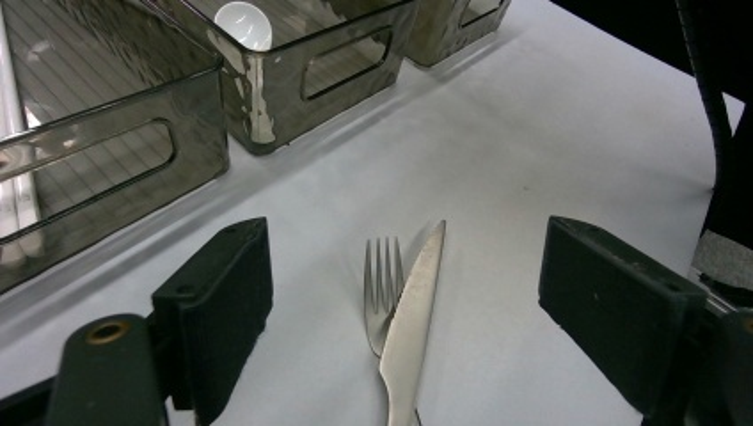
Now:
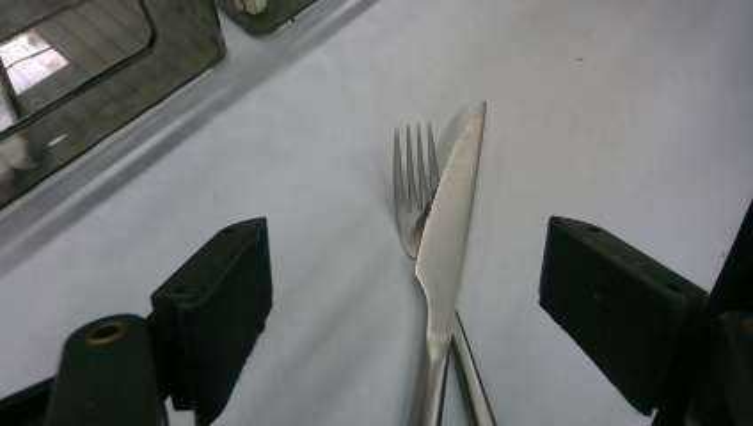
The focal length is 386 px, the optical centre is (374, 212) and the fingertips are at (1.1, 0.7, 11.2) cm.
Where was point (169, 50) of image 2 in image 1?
[183, 164]
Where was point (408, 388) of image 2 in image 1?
out of view
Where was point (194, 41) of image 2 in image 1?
[205, 158]
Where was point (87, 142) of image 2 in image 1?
[96, 237]
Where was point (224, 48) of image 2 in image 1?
[228, 164]
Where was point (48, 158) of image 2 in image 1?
[59, 249]
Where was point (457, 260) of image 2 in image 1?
[418, 359]
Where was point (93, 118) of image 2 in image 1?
[106, 216]
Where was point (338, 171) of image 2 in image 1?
[315, 273]
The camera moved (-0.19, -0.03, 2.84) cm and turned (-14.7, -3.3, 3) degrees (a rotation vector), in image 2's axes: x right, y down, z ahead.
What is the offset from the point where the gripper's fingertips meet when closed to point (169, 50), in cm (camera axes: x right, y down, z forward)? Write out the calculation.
Match in image 1: (183, 164)
Lens distortion: small
Corrected for the turn = (183, 164) rotated by (14.7, 3.3, -3) degrees = (194, 71)
Disparity in x = 194 - 169 = 25 px
Pixels from centre = 194 - 374 = -180 px
Depth = (focal length * move right - pixels from centre * move ahead) / disparity = (386 * (-0.19) - (-180) * 2.84) / 25 = (-73.34 - (-511.2)) / 25 = 437.86 / 25 = 17.5 cm
Right of the camera = (x - centre x) * depth / focal length = (169 - 374) * 17.5 / 386 = -9.3 cm
Down from the camera = (y - centre y) * depth / focal length = (50 - 212) * 17.5 / 386 = -7.3 cm
Offset = (right, down, depth) - fingertips = (-9.3, -7.3, 17.5) - (1.1, 0.7, 11.2) = (-10.4, -8.0, 6.3) cm
Between the fingers? no
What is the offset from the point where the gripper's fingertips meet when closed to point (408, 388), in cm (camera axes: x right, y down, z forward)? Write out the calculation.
Match in image 1: out of view, so can't triangulate
Depth ≈ 15.6 cm
Right of the camera = (x - centre x) * depth / focal length = (408 - 374) * 15.6 / 386 = 1.4 cm
Down from the camera = (y - centre y) * depth / focal length = (388 - 212) * 15.6 / 386 = 7.1 cm
Offset = (right, down, depth) - fingertips = (1.4, 7.1, 15.6) - (1.1, 0.7, 11.2) = (0.3, 6.4, 4.4) cm
Between the fingers? no
